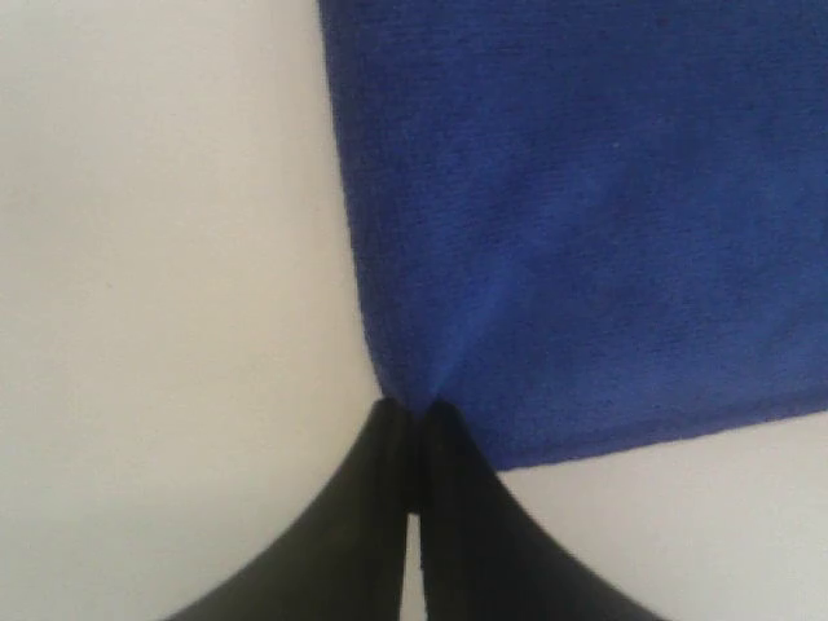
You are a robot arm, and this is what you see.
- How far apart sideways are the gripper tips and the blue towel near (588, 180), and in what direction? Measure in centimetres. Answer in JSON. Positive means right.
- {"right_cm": 3.4}
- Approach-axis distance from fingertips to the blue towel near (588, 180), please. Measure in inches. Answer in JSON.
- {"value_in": 0.8}
